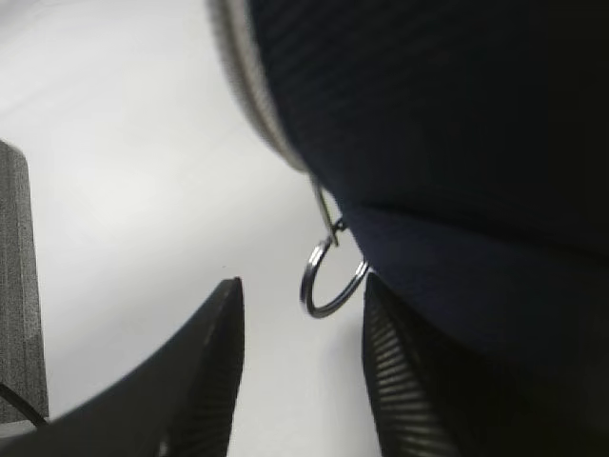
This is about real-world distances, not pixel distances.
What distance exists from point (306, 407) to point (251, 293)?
5.1 cm

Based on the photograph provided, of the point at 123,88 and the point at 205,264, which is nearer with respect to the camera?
the point at 205,264

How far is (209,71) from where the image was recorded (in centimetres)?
28.1

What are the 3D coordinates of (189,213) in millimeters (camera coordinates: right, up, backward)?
(-57, -1, -229)

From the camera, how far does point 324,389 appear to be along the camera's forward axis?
166mm

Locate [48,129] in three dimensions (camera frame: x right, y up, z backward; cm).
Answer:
(-16.9, 5.3, -30.8)

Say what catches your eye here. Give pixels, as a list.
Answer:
- bag fabric (457, 143)
- ring (333, 276)

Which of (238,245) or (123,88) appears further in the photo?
(123,88)

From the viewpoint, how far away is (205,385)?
0.077 meters

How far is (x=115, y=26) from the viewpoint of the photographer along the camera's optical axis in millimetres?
346

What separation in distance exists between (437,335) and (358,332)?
0.086 m

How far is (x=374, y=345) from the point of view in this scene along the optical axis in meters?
0.102

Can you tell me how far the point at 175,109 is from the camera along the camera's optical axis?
0.897 ft

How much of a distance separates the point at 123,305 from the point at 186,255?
36 mm

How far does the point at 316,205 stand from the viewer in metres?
0.206

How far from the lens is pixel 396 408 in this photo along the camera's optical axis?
0.086 meters
